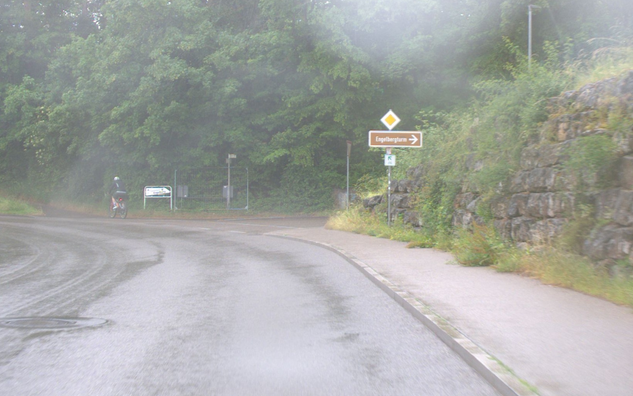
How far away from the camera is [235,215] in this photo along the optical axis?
56591 mm

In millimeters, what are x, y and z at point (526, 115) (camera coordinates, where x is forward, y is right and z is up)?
(26738, 4226, 1643)

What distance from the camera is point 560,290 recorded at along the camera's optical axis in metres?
18.0

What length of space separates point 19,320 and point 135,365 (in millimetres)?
3549

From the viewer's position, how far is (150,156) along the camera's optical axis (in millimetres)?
58610

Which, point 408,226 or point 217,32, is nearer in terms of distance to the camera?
point 408,226

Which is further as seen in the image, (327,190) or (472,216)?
(327,190)

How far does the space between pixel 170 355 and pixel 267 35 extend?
143 ft

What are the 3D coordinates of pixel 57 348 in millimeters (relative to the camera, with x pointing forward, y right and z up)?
(12705, -2474, -1429)

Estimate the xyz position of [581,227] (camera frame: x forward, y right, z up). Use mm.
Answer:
(18786, 3745, -422)

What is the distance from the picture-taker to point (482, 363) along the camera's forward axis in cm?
1096

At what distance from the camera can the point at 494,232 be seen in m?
23.6

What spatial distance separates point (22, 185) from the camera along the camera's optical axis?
69490mm

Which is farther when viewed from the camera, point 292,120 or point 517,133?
point 292,120

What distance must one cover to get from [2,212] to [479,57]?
2231 cm

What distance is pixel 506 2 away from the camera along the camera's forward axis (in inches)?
2081

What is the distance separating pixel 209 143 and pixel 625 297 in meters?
42.6

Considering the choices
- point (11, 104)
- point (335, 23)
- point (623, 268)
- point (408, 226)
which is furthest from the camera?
point (11, 104)

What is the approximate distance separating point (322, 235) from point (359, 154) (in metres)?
16.6

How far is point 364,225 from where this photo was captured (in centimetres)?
4071

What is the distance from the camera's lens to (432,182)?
3585 cm

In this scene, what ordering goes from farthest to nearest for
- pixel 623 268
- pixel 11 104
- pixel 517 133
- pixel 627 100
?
pixel 11 104 > pixel 517 133 > pixel 627 100 > pixel 623 268

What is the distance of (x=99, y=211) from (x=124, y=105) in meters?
5.13
